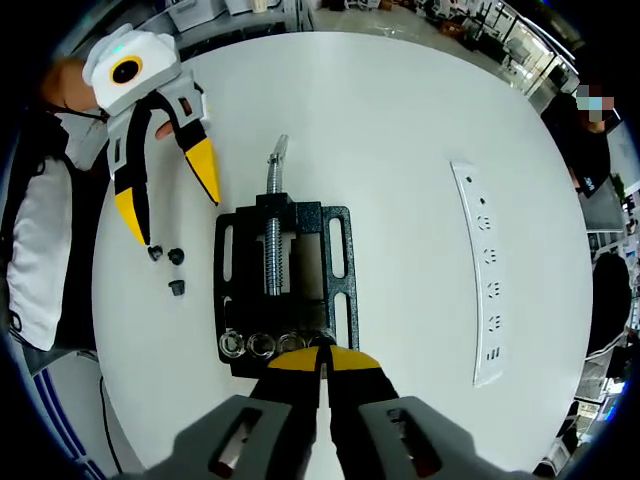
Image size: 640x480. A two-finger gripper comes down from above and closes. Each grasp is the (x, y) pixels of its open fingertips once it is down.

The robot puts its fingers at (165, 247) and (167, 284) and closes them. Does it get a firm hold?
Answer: No

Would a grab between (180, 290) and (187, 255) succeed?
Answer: No

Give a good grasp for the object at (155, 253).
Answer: [[153, 270], [160, 238]]

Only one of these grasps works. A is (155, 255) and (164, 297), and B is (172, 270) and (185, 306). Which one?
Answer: B

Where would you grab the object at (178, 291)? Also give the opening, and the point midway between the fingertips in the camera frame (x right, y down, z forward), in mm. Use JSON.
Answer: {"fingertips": [[179, 306], [180, 269]], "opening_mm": 40, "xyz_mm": [-155, 43, 189]}

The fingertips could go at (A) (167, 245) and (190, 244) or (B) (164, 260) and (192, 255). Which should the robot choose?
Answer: B

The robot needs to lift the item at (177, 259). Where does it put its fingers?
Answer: [[167, 258], [187, 254]]

